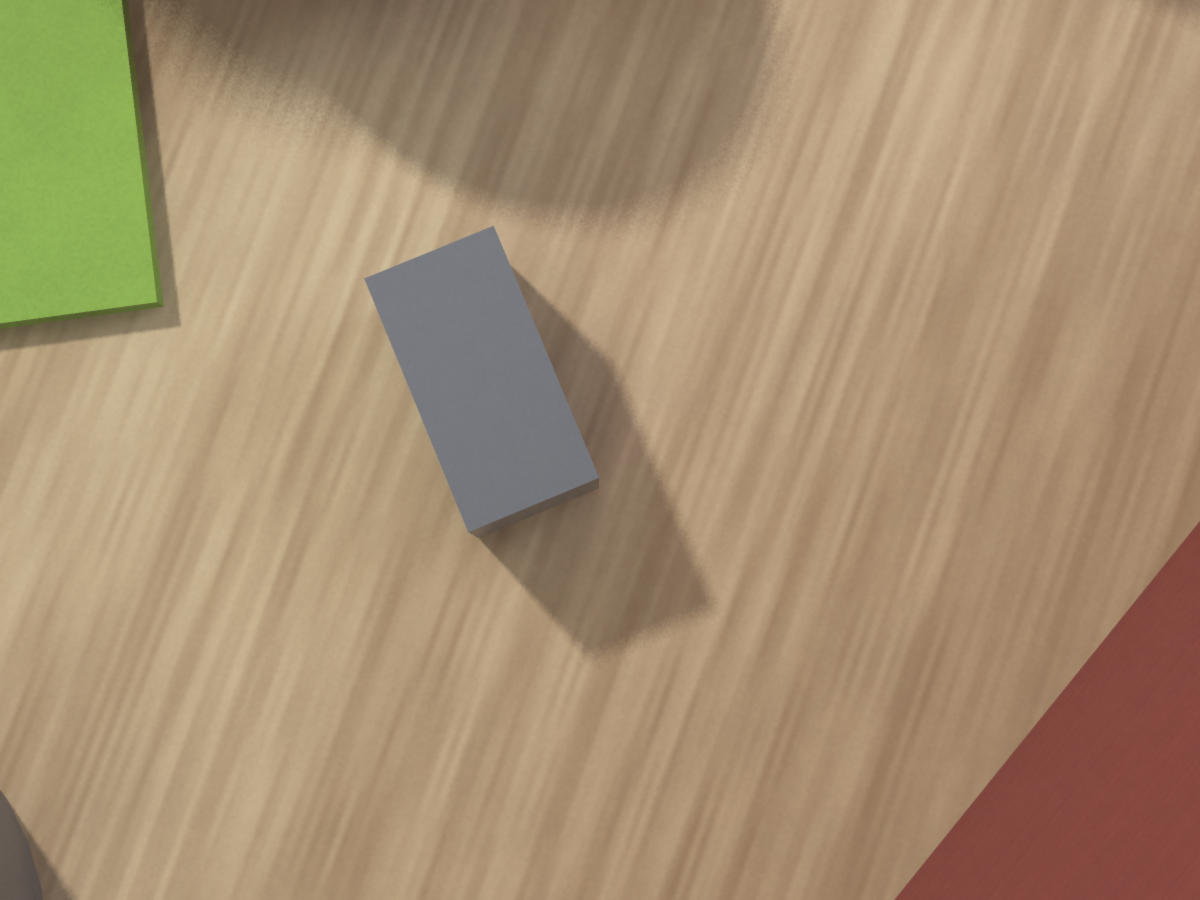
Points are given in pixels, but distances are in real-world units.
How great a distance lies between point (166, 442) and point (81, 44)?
0.07m

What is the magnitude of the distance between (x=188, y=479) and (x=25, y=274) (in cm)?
4.2

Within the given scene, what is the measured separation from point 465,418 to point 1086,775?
101mm

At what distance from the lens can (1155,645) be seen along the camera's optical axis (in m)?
0.26

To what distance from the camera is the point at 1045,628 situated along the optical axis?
0.930 ft

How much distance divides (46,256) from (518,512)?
8.9cm

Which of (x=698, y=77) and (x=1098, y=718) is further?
(x=698, y=77)

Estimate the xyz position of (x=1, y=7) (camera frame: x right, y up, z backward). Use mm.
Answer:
(-97, 72, -287)

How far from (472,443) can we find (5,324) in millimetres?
82

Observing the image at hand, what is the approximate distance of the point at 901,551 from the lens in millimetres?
284

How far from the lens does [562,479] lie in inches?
10.30

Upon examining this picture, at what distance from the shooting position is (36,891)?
0.908ft

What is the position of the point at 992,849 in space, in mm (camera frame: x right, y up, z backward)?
(56, -57, -253)

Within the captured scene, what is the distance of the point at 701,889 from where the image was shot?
0.917 ft

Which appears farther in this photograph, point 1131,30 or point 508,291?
point 1131,30

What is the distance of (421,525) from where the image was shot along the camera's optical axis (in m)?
0.28

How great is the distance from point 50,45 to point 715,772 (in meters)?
0.16

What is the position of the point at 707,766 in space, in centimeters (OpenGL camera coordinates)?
(1.7, -5.0, -28.1)

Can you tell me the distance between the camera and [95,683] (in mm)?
282

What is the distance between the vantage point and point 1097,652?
28.1cm
